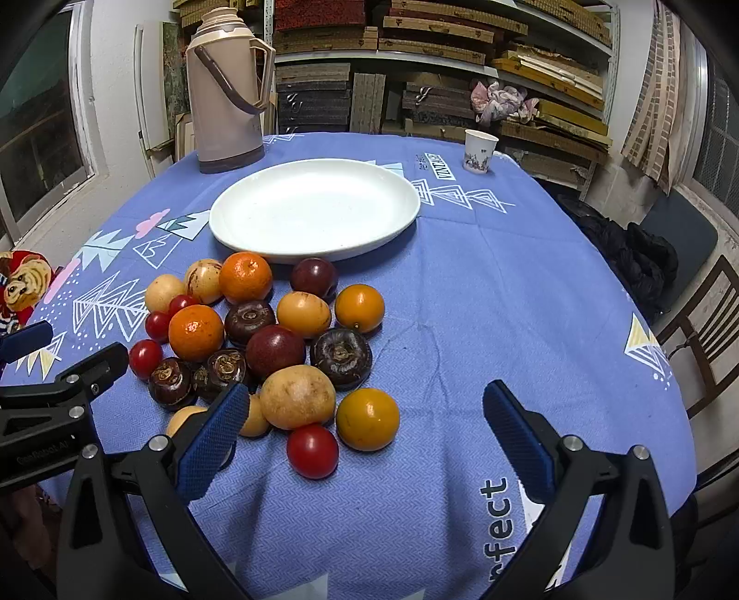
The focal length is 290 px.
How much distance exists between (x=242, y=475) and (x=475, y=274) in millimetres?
275

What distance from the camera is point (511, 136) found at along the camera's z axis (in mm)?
1093

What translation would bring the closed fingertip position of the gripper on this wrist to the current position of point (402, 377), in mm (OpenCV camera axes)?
(26, 16, 68)

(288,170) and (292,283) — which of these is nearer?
(292,283)

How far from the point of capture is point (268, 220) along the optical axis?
0.330 m

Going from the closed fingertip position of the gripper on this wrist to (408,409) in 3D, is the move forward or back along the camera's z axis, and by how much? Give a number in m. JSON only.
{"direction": "forward", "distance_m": 0.051}

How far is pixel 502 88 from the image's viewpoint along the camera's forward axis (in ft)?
3.334

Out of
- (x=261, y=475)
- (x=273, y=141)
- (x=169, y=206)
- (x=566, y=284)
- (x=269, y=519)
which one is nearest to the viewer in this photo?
(x=269, y=519)

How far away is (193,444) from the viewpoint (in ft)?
0.212

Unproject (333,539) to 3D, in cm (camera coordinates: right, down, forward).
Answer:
(-1.8, 13.1, 11.7)

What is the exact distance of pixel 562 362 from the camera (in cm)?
20.5

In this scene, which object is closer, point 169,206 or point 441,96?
point 169,206

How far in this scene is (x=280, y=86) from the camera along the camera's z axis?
3.666ft

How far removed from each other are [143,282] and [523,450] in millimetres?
370

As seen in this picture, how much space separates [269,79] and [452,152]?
1.519ft

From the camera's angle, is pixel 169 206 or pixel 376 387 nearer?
pixel 376 387

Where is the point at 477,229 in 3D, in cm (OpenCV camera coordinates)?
(14.9, -9.9, 34.7)

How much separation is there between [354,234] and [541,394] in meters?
0.246

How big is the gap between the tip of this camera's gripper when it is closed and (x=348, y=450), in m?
0.063

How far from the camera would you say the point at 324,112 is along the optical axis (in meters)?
1.236

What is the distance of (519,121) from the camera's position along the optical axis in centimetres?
104.6

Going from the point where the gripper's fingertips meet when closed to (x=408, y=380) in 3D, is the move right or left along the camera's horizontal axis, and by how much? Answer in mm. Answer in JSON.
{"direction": "right", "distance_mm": 30}

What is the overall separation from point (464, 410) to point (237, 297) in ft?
0.638

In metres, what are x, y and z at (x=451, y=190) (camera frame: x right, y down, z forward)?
(0.143, -0.191, 0.435)

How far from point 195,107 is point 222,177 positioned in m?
0.180

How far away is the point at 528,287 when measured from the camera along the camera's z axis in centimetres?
27.1

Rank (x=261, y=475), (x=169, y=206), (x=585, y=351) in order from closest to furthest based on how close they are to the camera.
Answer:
(x=261, y=475) → (x=585, y=351) → (x=169, y=206)
